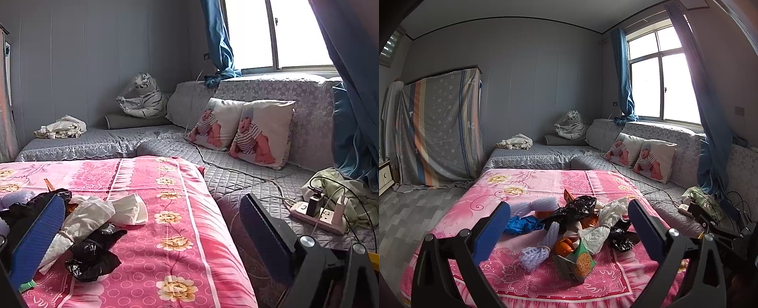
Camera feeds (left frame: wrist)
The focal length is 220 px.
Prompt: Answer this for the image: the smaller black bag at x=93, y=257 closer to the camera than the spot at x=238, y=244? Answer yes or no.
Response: yes

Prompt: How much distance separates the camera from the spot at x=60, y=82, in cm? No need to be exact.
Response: 204 cm

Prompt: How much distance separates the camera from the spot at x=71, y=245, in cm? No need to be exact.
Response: 26 cm

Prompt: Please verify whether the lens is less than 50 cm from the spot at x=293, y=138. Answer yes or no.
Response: no

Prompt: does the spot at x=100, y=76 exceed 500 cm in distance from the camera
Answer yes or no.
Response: no

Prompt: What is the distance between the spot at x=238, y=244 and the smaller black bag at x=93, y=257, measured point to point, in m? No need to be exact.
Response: 0.51 m

